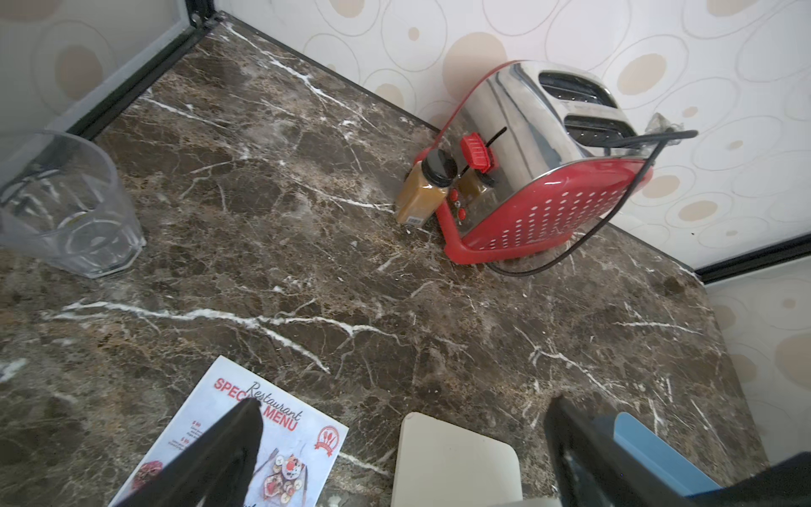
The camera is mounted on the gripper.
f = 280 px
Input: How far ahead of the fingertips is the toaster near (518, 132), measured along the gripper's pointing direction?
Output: Around 262 mm
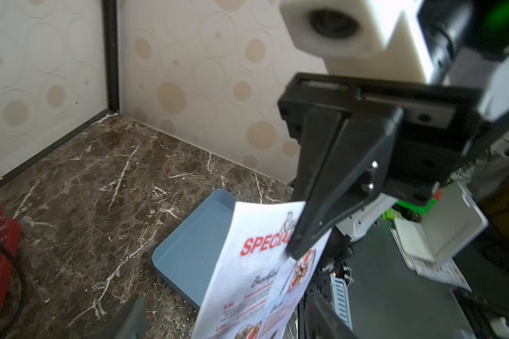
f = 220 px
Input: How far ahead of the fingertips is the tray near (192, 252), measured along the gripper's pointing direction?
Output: Around 320 mm
